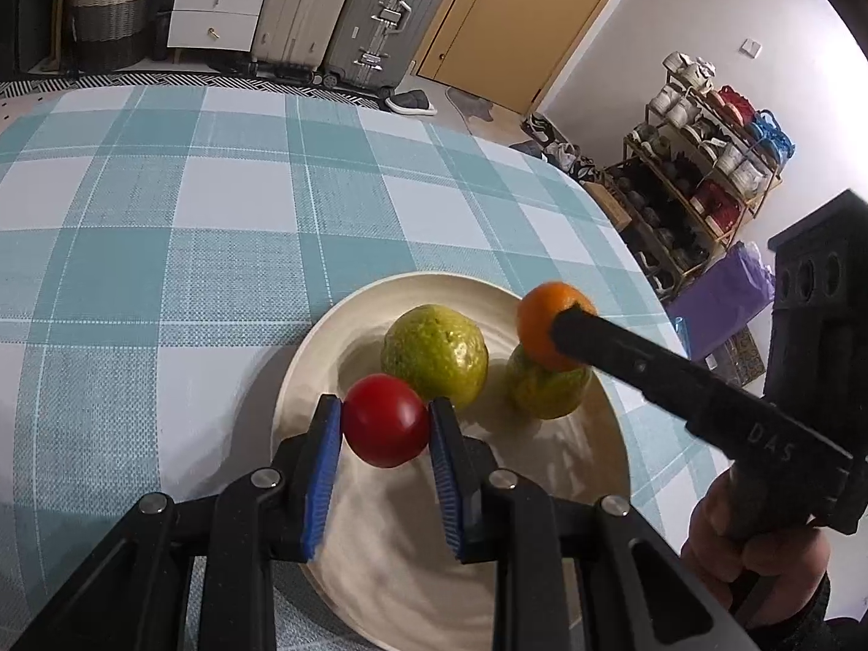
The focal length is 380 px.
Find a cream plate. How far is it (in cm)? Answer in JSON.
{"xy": [387, 570], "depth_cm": 12.7}
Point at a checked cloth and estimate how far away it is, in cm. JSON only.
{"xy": [121, 286], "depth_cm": 15.5}
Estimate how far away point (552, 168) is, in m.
0.468
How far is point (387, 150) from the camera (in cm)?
31.4
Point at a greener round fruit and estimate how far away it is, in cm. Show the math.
Location: (434, 346)
Edges: (395, 322), (483, 386)
Span in the image = √((483 - 395)² + (386 - 322)²) = 109 px
Physical span ≈ 4.5 cm
Distance = focal length × physical span / span in the image = 380 × 4.5 / 109 = 15.7 cm
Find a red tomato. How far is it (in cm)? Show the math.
Location: (383, 418)
Edges: (349, 444), (418, 397)
Span in the image = √((418 - 349)² + (444 - 397)²) = 83 px
Physical span ≈ 2.7 cm
Distance = focal length × physical span / span in the image = 380 × 2.7 / 83 = 12.4 cm
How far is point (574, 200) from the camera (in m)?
0.432
